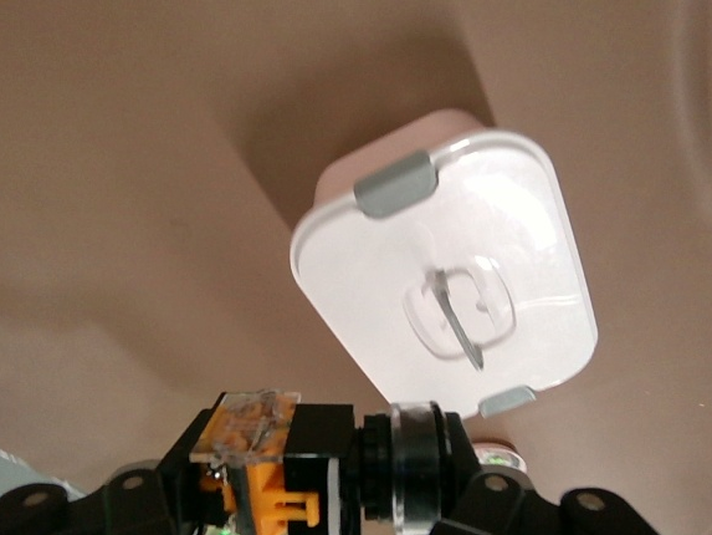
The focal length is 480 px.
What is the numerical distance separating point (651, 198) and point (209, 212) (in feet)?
1.767

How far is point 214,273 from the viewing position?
60.6cm

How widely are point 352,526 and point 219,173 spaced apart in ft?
1.525

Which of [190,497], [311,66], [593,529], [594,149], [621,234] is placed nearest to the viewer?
[593,529]

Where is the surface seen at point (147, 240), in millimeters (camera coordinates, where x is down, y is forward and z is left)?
(-32, 569, 247)

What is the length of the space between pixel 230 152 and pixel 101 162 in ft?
0.449

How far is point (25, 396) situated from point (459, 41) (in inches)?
29.87

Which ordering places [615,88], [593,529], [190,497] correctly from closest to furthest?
1. [593,529]
2. [190,497]
3. [615,88]

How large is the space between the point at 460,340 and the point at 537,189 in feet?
0.570

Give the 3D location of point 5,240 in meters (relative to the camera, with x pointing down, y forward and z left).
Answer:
(-0.031, 0.554, 0.405)

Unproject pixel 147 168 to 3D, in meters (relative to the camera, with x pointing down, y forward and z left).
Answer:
(-0.106, 0.516, 0.224)

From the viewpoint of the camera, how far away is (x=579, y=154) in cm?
54.8

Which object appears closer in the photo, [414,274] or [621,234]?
[414,274]

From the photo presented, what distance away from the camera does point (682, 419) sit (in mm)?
890

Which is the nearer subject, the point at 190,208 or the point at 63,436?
the point at 190,208

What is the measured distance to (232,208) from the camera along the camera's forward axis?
55.3cm

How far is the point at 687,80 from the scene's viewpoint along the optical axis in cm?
50.5

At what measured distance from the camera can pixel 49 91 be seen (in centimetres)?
46.2

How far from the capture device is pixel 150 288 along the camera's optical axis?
61.1cm

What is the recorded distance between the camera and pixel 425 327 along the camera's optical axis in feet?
1.571

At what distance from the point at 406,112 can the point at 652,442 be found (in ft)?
2.762

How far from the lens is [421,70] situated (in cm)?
47.8

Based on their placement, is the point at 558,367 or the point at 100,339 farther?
the point at 100,339
